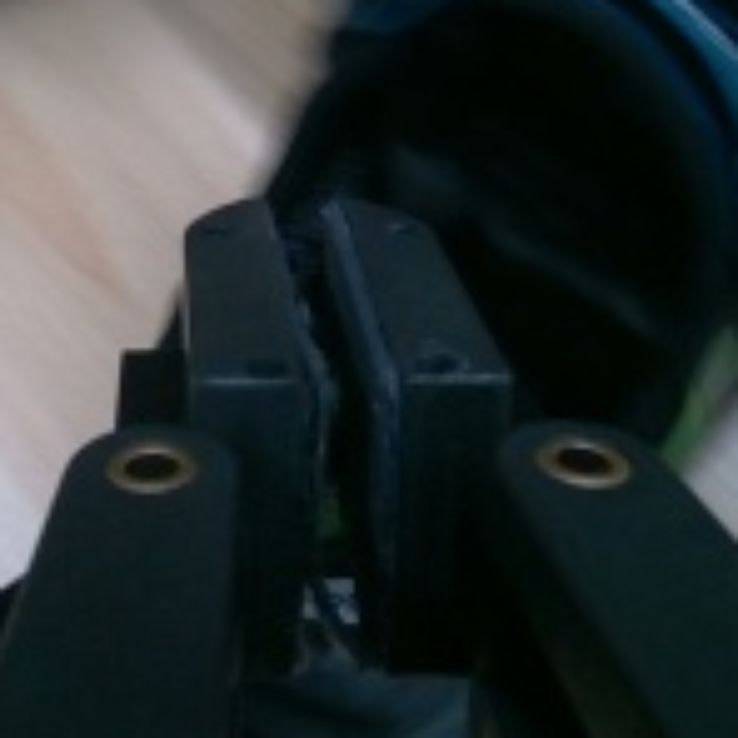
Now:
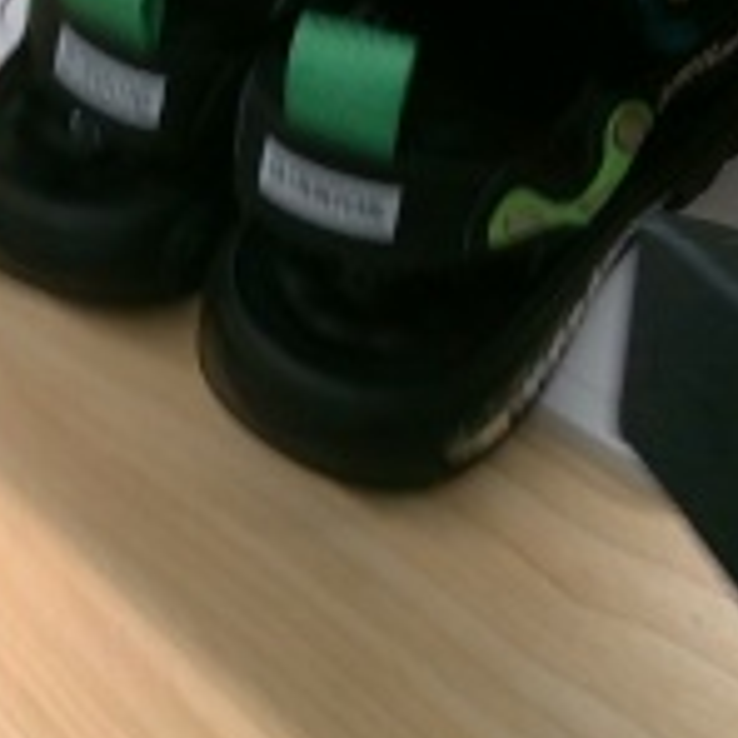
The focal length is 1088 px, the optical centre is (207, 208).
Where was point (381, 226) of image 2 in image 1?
moved
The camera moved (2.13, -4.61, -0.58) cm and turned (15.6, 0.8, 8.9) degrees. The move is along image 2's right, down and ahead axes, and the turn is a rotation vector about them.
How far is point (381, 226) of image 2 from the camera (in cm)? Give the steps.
In image 1: it moved, so can't triangulate
Depth by eye ≈ 18.9 cm
